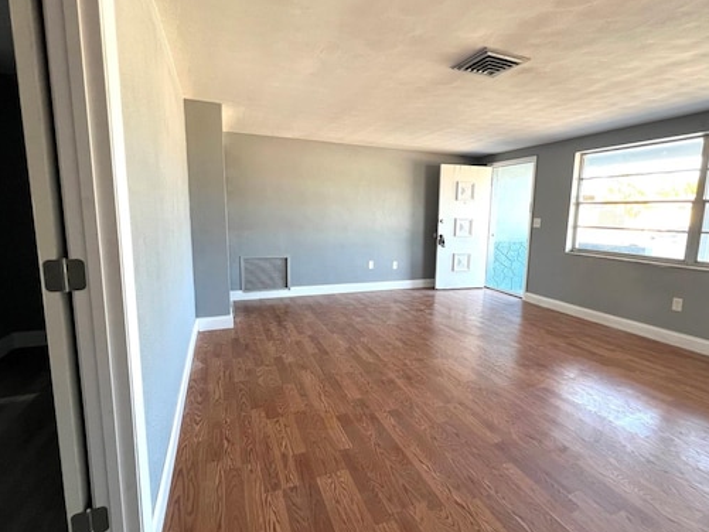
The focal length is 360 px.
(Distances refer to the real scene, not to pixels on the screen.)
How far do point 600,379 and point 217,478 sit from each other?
2.73 metres

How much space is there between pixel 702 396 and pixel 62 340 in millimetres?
3639

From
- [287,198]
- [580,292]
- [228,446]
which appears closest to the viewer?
[228,446]

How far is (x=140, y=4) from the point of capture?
1559 mm

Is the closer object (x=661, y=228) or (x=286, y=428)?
(x=286, y=428)

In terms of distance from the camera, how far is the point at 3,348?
3.13m

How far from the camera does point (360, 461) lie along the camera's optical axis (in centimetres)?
182

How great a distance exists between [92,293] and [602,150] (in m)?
5.02

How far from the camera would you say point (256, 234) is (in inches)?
204

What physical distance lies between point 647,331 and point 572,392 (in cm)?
194

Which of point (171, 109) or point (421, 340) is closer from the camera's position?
point (171, 109)

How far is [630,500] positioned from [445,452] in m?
0.84

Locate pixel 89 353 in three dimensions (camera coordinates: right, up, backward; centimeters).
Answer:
(-75, -25, -110)

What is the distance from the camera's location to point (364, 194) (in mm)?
5628

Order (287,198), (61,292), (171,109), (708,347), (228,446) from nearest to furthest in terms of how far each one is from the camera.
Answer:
(61,292) → (228,446) → (171,109) → (708,347) → (287,198)

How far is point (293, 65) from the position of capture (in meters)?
2.59

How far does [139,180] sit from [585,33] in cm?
234

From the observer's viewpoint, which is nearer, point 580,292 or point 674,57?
point 674,57

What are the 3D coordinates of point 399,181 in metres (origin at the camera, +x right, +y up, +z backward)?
(0.75, 1.35, -5.79)

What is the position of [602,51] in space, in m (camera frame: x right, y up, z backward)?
(1.52, 1.31, -2.11)

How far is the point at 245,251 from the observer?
5172 mm

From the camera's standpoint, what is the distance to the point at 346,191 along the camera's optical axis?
5524 mm

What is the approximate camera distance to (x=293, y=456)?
1.88m
